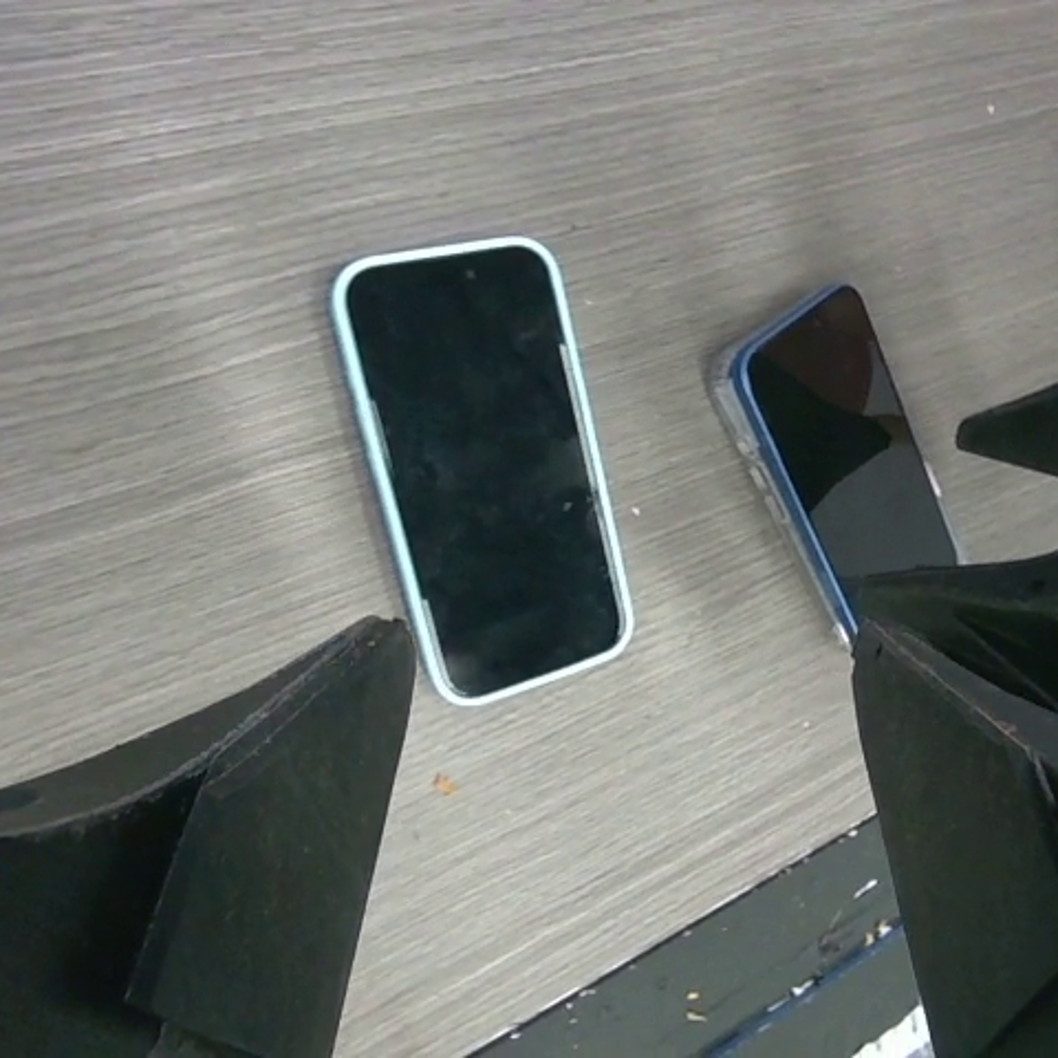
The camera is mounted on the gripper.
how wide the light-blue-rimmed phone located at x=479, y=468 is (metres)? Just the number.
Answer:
0.076
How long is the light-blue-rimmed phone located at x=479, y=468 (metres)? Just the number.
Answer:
0.151
